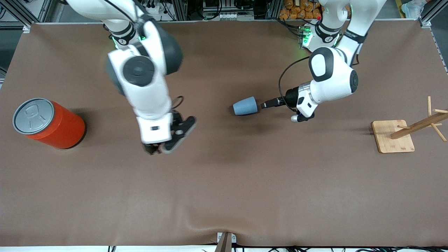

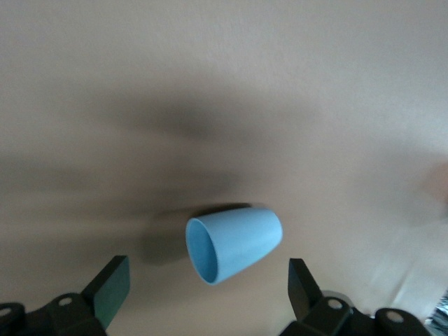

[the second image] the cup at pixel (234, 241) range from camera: 0.292 metres.
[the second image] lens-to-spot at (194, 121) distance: 0.285 metres.
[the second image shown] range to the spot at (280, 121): 0.343 metres.
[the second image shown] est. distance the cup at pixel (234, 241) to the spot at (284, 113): 0.168 metres.
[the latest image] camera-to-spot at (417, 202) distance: 0.657 metres.
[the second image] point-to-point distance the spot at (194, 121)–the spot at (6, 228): 0.195 metres.
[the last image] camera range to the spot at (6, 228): 0.235 metres.
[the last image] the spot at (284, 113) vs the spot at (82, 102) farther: The spot at (284, 113).
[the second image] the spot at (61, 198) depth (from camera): 0.248 metres.
